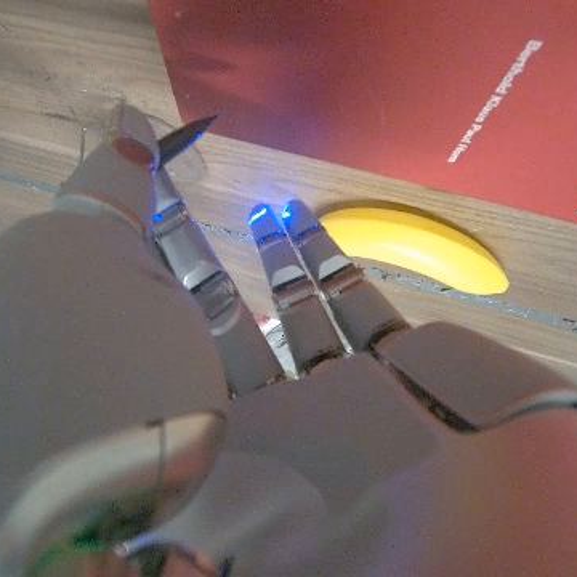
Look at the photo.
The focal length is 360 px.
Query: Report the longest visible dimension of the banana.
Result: about 0.139 m
